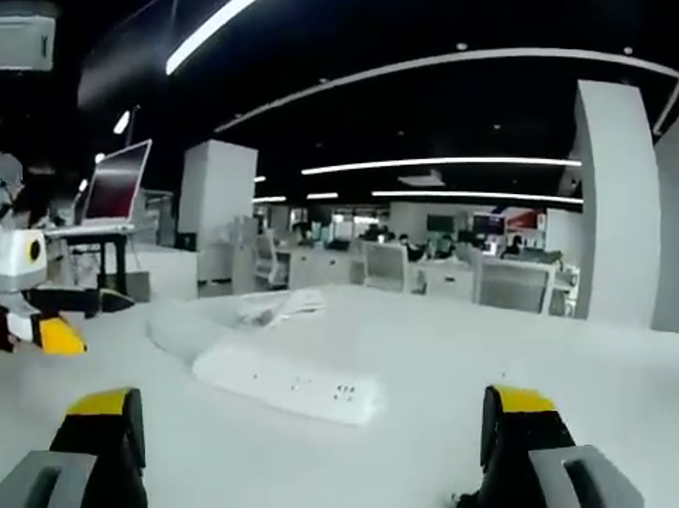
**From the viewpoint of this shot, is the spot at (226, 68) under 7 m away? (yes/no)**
yes

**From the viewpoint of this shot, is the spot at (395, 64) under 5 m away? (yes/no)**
yes

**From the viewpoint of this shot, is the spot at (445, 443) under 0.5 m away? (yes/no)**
yes

